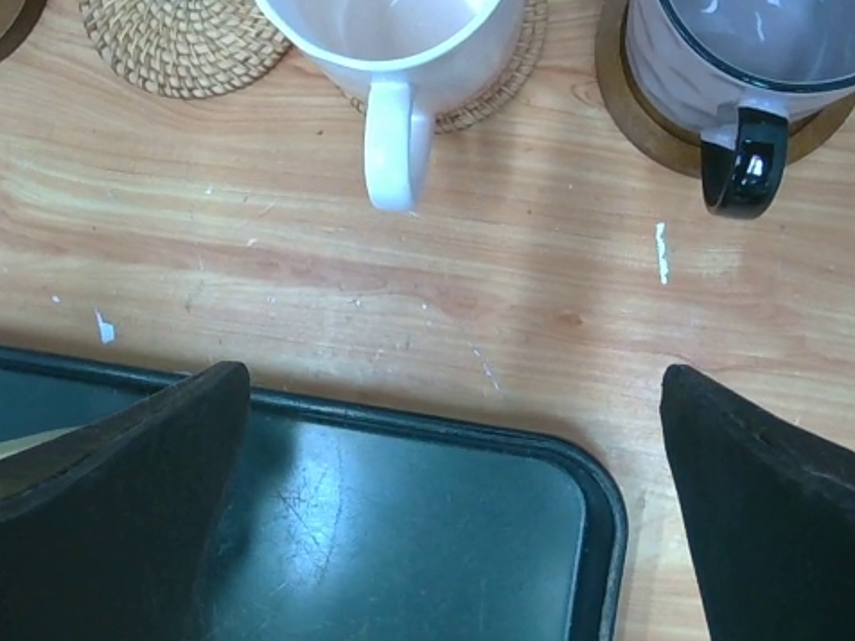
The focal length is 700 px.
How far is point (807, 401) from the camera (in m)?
0.29
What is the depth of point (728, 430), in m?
0.11
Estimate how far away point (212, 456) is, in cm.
13.1
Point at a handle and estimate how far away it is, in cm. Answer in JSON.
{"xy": [397, 157], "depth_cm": 21.8}
